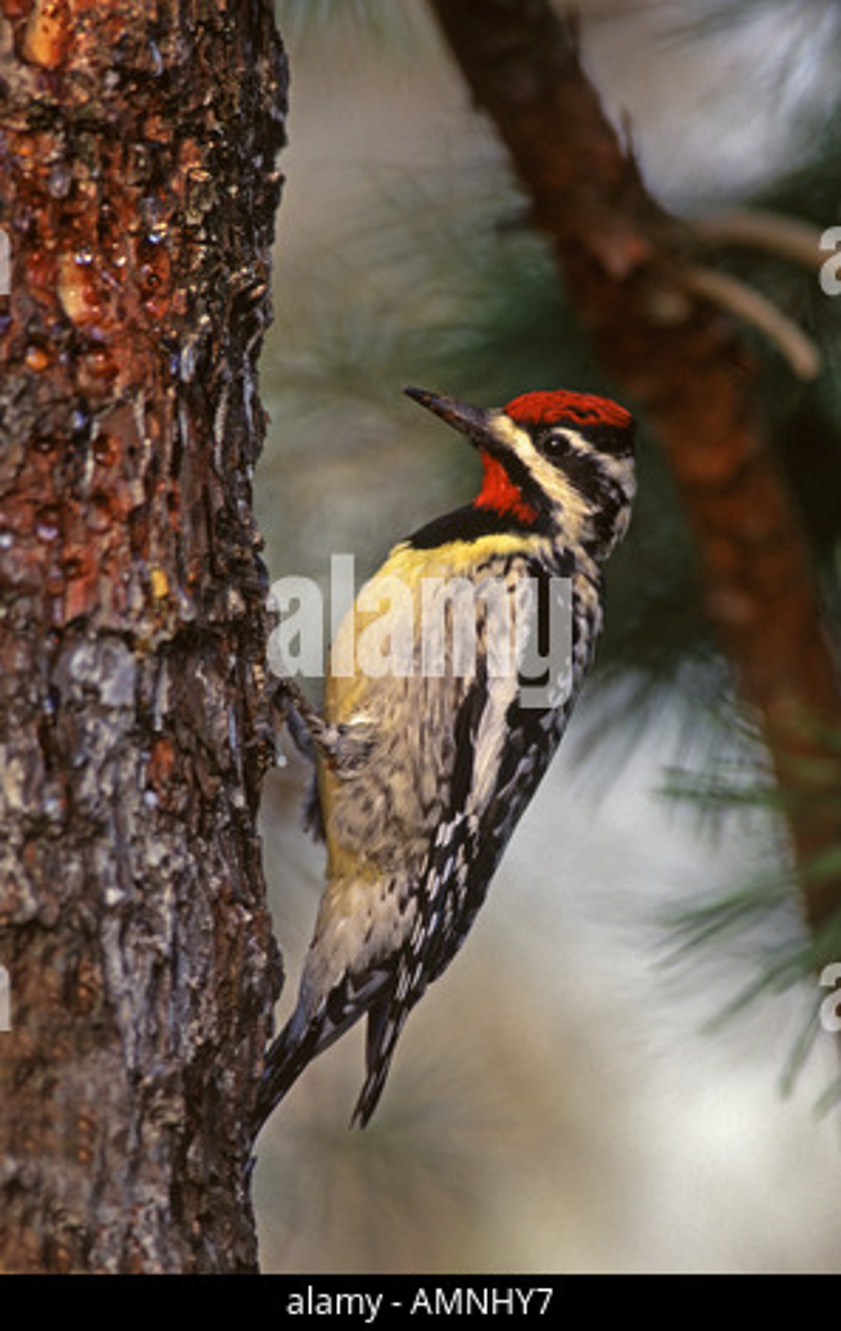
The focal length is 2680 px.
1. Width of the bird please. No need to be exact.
66 mm.
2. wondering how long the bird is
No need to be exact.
185 mm.
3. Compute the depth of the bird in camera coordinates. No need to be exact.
634 mm.
